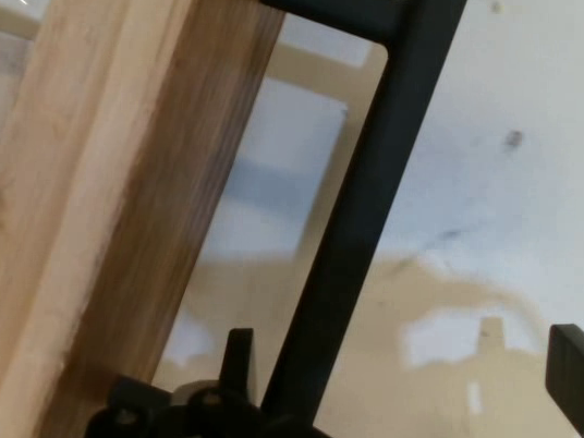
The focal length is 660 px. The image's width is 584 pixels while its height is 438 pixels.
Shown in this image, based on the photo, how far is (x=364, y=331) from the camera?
0.798 ft

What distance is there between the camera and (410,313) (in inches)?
9.57

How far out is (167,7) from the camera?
0.107 meters

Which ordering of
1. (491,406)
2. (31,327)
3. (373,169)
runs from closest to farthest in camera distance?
(31,327), (373,169), (491,406)

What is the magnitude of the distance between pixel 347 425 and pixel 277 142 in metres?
0.108

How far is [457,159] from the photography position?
0.248m

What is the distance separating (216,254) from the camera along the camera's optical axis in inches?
9.77

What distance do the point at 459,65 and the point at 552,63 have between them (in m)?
0.034

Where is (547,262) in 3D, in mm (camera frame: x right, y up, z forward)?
(92, -16, 242)

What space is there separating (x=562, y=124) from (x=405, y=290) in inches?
3.30

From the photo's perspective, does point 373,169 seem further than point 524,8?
No

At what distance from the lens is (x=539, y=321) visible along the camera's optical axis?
0.240m

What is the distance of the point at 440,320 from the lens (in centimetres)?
24.2

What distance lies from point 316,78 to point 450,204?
6.9 cm

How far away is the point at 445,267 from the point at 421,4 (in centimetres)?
11.5

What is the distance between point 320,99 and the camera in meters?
0.252

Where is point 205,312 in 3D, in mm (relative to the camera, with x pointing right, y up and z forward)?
(-33, -35, 246)

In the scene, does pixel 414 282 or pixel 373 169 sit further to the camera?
pixel 414 282

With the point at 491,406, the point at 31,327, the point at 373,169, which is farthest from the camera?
the point at 491,406

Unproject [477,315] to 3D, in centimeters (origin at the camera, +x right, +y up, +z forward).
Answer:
(6.8, -3.5, 24.2)

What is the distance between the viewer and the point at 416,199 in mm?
247

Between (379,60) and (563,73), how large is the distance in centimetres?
6.7

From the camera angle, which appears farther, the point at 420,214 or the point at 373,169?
the point at 420,214
